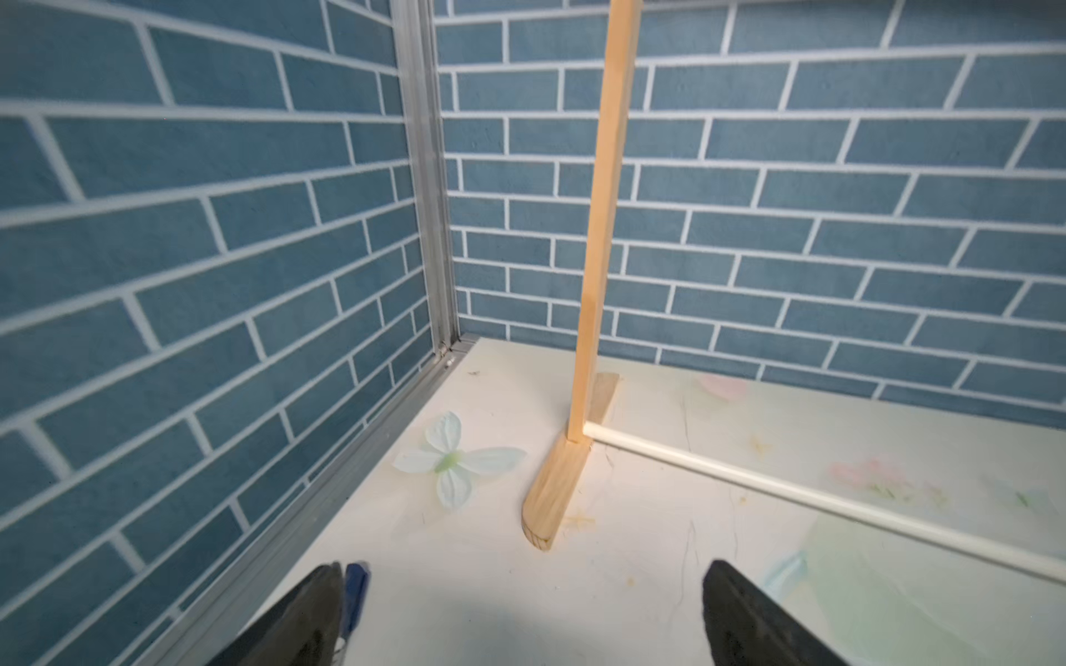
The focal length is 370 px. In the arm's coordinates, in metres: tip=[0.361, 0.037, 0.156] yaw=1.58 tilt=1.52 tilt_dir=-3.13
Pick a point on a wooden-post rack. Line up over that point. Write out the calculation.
Wooden-post rack: pixel (599, 230)
Where the gripper would land: below the picture
Gap right in the picture ≈ 0.052 m
Gap up in the picture ≈ 0.200 m
Picture right, in the arm's axes = (cos(yaw), sin(yaw)) = (cos(1.58), sin(1.58)) = (-0.009, 1.000)
Picture up, in the arm's axes = (-sin(yaw), cos(yaw)) = (-1.000, -0.009)
Move = gap right × picture right + gap up × picture up = 0.052 × (-0.009, 1.000) + 0.200 × (-1.000, -0.009) = (-0.200, 0.050) m
Goal = tip + move = (0.361, 0.037) + (-0.200, 0.050) = (0.161, 0.087) m
Distance to move = √((-0.200)² + 0.050²) = 0.206 m
Lined up before moving (within 0.02 m)? 0.206 ≥ 0.02, so no
